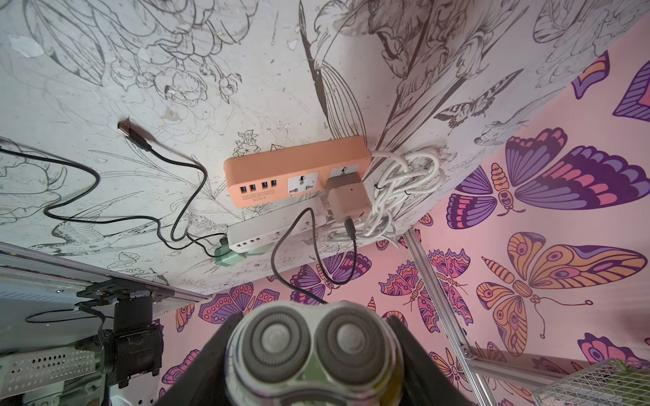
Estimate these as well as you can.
The image puts the point at x=83, y=153 at a depth of 18.1 centimetres.
From the camera's viewpoint, the closer of the point at x=243, y=263 and the point at x=62, y=231 is the point at x=62, y=231.
distance from the point at x=63, y=327 to the point at x=62, y=231 is roughly 48.4 centimetres
A string stretched from the point at x=87, y=199 to the point at x=243, y=263 would measure 35.8 centimetres.
The z-distance from the camera to the point at x=63, y=327 is 53.2 centimetres.
The 3D distance between the point at x=537, y=312 and the point at x=83, y=153 comes to 74.4 centimetres.
